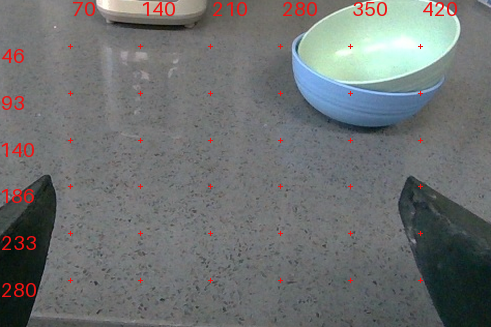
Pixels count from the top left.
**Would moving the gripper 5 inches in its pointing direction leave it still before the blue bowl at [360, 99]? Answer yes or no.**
yes

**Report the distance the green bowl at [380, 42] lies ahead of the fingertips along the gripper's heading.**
12.7 inches

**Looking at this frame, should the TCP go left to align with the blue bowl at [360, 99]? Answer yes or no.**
no

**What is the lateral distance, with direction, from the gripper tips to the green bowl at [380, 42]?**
right by 7.6 inches

